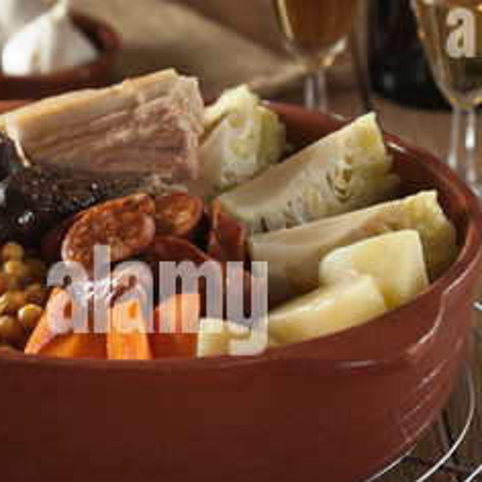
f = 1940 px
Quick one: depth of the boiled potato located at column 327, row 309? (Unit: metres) approx. 0.736m
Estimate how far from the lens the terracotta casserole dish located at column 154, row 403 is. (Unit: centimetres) approx. 69.6cm
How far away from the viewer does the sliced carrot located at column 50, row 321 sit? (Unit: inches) approx. 30.0in
